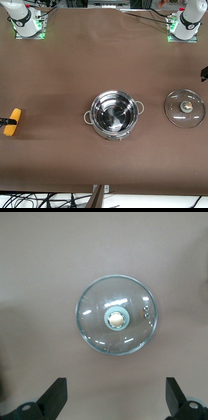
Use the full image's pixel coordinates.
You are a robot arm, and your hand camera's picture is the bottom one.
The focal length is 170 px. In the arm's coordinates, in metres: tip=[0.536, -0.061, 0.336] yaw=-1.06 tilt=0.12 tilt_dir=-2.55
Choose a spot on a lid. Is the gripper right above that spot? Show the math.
Lid: at (116, 320)
Where the gripper would land: (122, 317)
Gap right in the image ≈ -0.016 m
Gap up in the image ≈ -0.006 m
Image right, in the arm's axes = (cos(yaw), sin(yaw)) = (cos(-1.06), sin(-1.06)) = (0.489, -0.872)
Image up, in the arm's axes = (-sin(yaw), cos(yaw)) = (0.872, 0.489)
Move = gap right · image right + gap up · image up = -0.016 · (0.489, -0.872) + (-0.006) · (0.872, 0.489) = (-0.013, 0.011) m
Target = tip + move = (0.536, -0.061) + (-0.013, 0.011) = (0.523, -0.050) m
Length of the move = √((-0.013)² + 0.011²) = 0.017 m
Lined up (within 0.02 m)? 0.017 < 0.02, so yes
